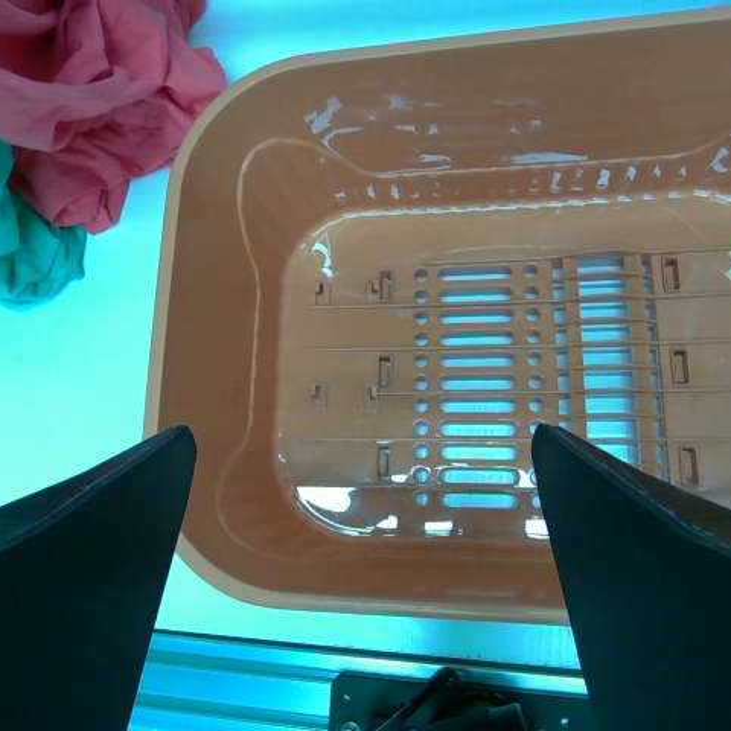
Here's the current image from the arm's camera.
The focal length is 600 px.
> How much farther forward along the tool axis is the red cloth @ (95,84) than the fingertips? Report lengths in cm. Leave out the unit.
31.2
> so is the red cloth left of the tool tip or what
(yes/no)
yes
